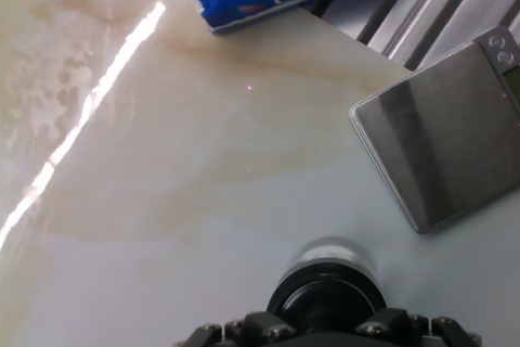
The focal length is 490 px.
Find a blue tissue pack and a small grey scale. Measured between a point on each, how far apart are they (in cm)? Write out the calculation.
Blue tissue pack: pixel (226, 16), depth ~ 32.9 cm
Small grey scale: pixel (459, 129), depth ~ 34.0 cm
Gap in the image plane ~ 17.6 cm
Depth gap = 34.0 - 32.9 = 1.1 cm
Straight-line distance = sqrt(gap in the image plane**2 + depth gap**2) = sqrt(17.6**2 + 1.1**2) = 17.6 cm
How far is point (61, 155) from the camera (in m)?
0.36
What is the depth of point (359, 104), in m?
0.34
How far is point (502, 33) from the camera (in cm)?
34.3
